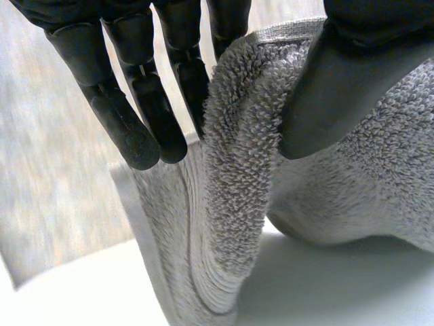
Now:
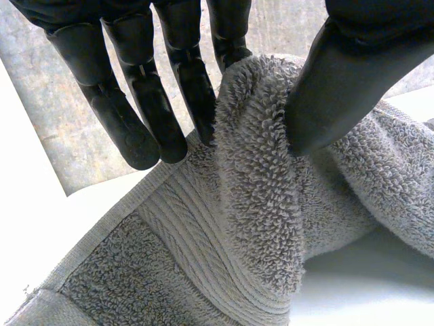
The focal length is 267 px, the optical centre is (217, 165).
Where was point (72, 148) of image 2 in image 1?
[28, 232]
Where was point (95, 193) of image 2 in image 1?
[50, 286]
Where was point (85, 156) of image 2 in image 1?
[43, 240]
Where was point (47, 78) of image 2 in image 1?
[3, 158]
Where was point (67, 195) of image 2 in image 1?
[16, 289]
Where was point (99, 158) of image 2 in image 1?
[59, 241]
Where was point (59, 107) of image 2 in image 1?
[14, 188]
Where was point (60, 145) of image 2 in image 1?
[12, 230]
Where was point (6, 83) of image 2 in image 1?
out of view
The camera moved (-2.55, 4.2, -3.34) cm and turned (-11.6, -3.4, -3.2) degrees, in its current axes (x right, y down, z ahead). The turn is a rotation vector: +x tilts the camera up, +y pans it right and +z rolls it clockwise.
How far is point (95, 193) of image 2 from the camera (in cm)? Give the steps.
Same point in image 1: (50, 286)
Lens distortion: small
With the camera's turn undone = (50, 286) rotated by (11.6, 3.4, 3.2) degrees = (76, 215)
Disparity in y = 215 - 193 = 22 px
Pixels from centre = 215 - 165 = 50 px
Depth = (focal length * move down - pixels from centre * move ahead) / disparity = (267 * 4.2 - 50 * (-3.34)) / 22 = (1121.4 - (-167)) / 22 = 1288.4 / 22 = 58.6 cm
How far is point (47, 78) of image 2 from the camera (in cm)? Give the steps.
Same point in image 1: (3, 158)
Lens distortion: small
With the camera's turn undone = (3, 158) rotated by (11.6, 3.4, 3.2) degrees = (24, 93)
Disparity in x = 24 - 47 = -23 px
Pixels from centre = 24 - 217 = -193 px
Depth = (focal length * move right - pixels from centre * move ahead) / disparity = (267 * (-2.55) - (-193) * (-3.34)) / (-23) = (-680.85 - 644.62) / (-23) = -1325.47 / (-23) = 57.6 cm
